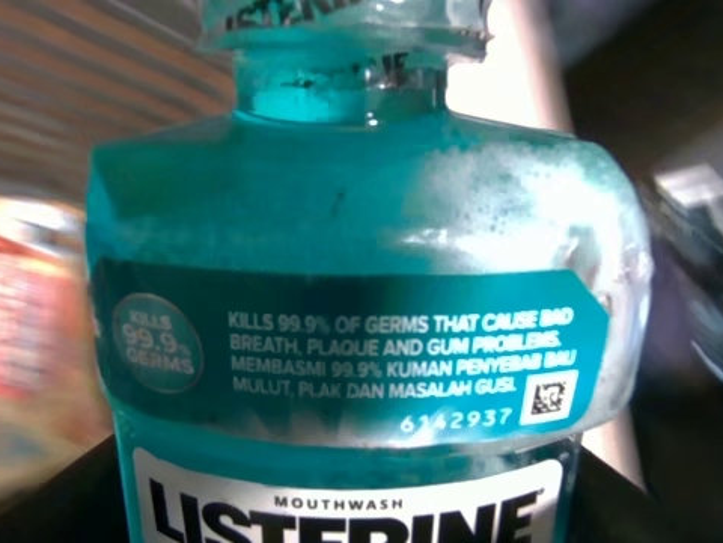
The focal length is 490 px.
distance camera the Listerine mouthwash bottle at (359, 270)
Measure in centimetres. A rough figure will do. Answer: ~5 cm.
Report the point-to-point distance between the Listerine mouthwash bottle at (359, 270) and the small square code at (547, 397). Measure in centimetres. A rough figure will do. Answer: ~3 cm.
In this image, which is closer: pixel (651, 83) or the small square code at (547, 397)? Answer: The small square code at (547, 397).
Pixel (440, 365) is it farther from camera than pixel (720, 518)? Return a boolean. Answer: False
